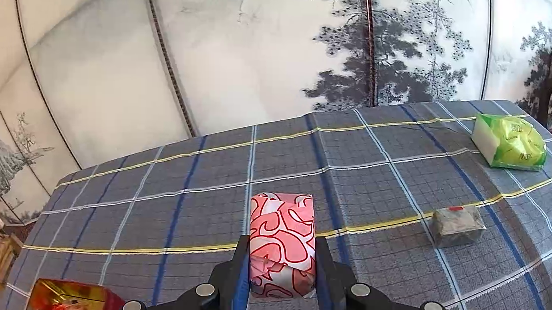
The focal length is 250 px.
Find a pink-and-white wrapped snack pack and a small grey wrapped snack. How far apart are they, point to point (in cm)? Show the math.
Pink-and-white wrapped snack pack: pixel (282, 229), depth ≈ 10.7 cm
Small grey wrapped snack: pixel (460, 225), depth ≈ 20.7 cm
Gap in the image plane ≈ 18.6 cm
Depth gap = 20.7 - 10.7 = 10.0 cm
Distance = √(gap in the image plane² + depth gap²) = √(18.6² + 10.0²) = 21.1 cm
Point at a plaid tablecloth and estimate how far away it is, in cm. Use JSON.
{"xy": [165, 189], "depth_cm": 37.2}
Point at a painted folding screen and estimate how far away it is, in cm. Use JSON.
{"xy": [245, 29], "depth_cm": 48.0}
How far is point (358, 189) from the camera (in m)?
0.307
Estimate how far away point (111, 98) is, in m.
0.544
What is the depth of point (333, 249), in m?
0.249
